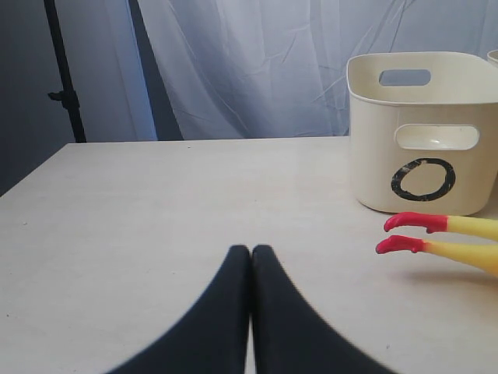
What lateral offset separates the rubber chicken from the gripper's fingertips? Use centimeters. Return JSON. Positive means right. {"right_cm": 20.8}
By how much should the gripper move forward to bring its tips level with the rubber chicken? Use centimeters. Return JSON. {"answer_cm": 19.8}
